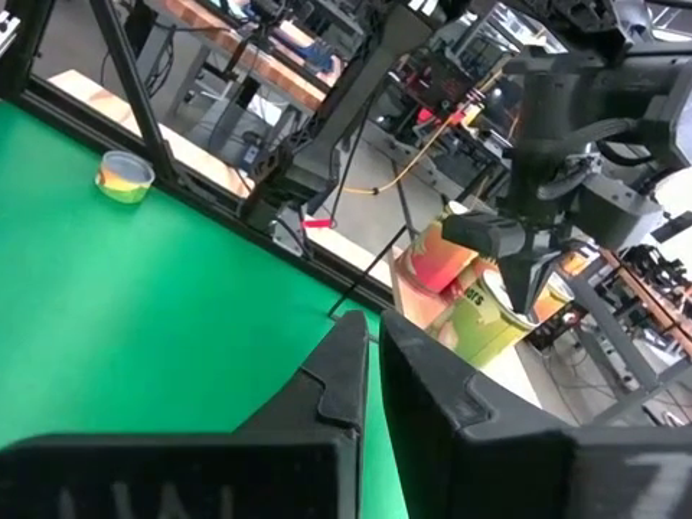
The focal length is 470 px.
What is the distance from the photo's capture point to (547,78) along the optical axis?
34.4 centimetres

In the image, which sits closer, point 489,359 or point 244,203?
point 489,359

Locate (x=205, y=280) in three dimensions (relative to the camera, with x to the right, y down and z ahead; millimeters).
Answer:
(-173, 26, 576)

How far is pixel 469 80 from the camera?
382.4 cm

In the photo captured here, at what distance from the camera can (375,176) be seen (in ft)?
13.638

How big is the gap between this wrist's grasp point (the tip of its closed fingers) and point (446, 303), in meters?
0.488

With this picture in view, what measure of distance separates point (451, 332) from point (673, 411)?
4101 millimetres

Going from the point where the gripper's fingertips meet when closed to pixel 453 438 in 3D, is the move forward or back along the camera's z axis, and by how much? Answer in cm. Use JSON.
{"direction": "back", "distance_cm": 5.1}

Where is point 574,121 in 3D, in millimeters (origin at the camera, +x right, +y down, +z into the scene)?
(166, -100, 343)

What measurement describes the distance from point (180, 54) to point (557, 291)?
2.605m

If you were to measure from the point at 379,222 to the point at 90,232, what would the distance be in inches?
118.08

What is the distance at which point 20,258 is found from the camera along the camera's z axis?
43.6 cm

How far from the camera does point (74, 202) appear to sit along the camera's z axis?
0.532 meters

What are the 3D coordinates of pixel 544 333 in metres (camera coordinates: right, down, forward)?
(1.577, 0.591, 3.757)

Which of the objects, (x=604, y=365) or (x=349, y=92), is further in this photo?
(x=604, y=365)

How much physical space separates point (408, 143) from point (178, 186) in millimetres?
4021

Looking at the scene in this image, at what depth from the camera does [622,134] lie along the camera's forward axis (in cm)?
31.4

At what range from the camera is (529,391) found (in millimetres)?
551

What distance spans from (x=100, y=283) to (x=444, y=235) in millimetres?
346

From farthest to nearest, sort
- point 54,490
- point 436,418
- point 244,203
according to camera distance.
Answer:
point 244,203 → point 436,418 → point 54,490

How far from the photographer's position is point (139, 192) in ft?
1.926

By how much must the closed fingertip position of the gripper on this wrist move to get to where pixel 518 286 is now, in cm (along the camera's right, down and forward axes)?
(13.8, 0.4, 29.4)

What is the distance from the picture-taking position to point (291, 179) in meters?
0.633

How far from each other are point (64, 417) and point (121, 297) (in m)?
0.145

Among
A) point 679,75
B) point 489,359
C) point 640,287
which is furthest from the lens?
point 640,287

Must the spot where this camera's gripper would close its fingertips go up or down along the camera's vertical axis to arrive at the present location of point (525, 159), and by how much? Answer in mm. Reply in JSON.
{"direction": "up", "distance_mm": 96}
